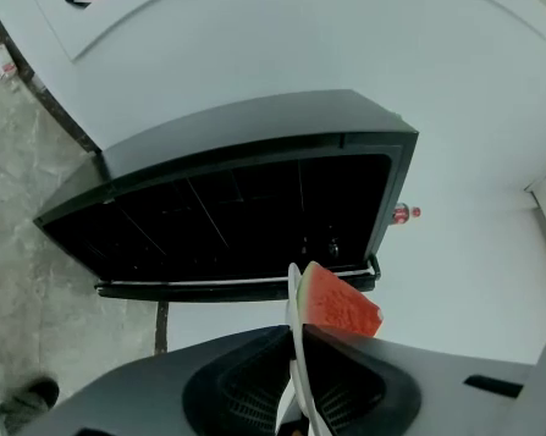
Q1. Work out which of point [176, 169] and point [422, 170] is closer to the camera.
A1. point [176, 169]

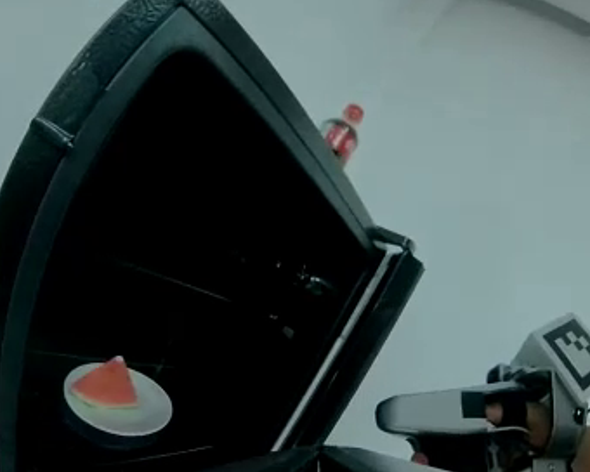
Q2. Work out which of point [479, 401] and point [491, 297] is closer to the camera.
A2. point [479, 401]

